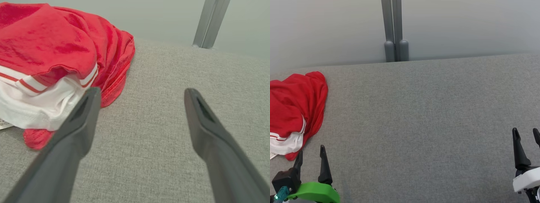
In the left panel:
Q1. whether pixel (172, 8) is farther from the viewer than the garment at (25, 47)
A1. Yes.

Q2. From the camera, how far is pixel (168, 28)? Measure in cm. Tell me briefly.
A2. The camera is separated from pixel (168, 28) by 71.3 cm.

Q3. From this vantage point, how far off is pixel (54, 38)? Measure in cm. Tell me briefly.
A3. The distance between the lens and pixel (54, 38) is 22.2 cm.

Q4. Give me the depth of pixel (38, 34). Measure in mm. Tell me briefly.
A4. The camera is separated from pixel (38, 34) by 225 mm.

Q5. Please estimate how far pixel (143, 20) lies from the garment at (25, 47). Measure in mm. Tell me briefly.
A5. Between pixel (143, 20) and the garment at (25, 47), the distance is 555 mm.

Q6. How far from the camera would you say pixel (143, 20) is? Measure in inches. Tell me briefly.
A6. From where the picture was taken, pixel (143, 20) is about 27.8 in away.

